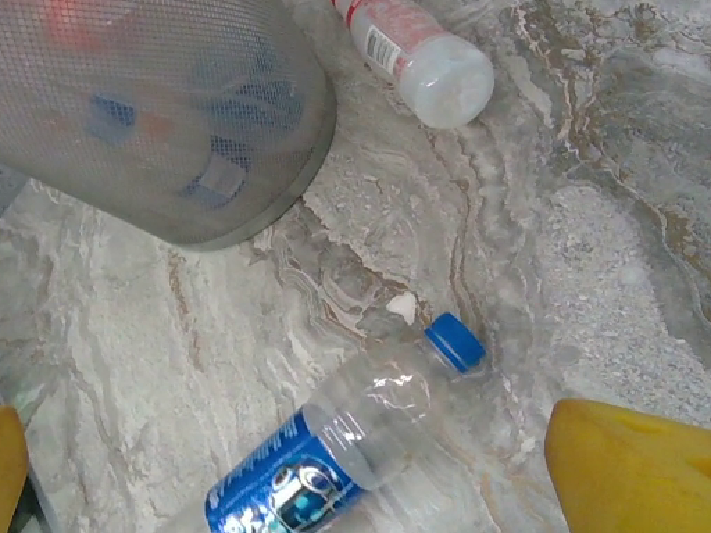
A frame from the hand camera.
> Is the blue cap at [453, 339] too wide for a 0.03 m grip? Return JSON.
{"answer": false}
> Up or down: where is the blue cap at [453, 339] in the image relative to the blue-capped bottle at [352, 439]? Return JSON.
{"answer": "up"}
